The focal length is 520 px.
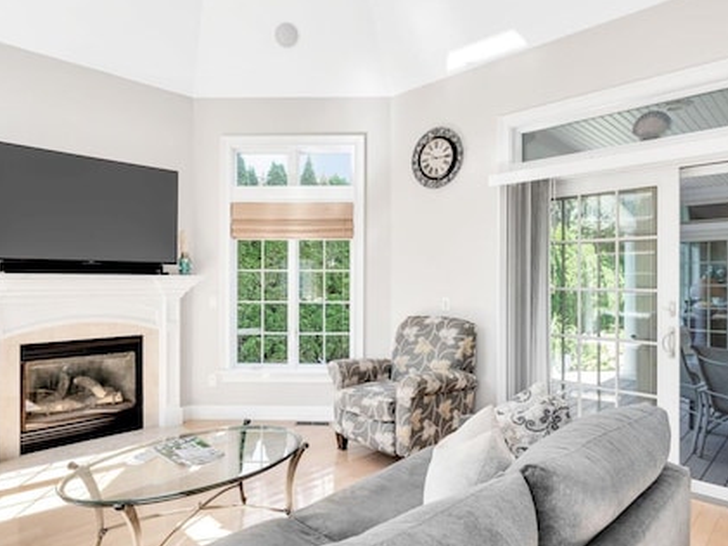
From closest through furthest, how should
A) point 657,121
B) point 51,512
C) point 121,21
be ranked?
1. point 51,512
2. point 657,121
3. point 121,21

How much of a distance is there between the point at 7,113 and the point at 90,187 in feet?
2.39

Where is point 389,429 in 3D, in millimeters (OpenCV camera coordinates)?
(164, 1047, 3432)

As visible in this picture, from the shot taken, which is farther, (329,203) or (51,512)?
(329,203)

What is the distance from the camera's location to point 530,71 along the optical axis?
12.5ft

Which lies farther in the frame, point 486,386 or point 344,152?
point 344,152

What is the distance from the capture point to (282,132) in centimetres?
466

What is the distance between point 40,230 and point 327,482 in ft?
8.91

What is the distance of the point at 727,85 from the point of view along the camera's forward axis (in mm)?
3081

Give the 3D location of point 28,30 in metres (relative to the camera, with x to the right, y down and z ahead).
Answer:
(-2.42, -1.75, 3.61)

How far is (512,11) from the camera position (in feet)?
12.1

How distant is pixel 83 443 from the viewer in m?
3.84

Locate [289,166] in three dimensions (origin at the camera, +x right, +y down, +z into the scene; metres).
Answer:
(-0.69, -0.97, 4.73)

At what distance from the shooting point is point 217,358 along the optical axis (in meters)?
4.60

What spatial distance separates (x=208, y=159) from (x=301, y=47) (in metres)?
1.27

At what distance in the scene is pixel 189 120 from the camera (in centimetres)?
462

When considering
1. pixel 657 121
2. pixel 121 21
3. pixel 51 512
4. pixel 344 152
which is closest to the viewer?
pixel 51 512

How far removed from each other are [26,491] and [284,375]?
217 cm

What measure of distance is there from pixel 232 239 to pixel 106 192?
1132 millimetres

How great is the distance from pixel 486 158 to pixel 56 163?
10.6 feet

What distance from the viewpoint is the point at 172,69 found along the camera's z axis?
440cm

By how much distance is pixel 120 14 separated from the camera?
12.8 ft

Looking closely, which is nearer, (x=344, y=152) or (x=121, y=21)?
(x=121, y=21)
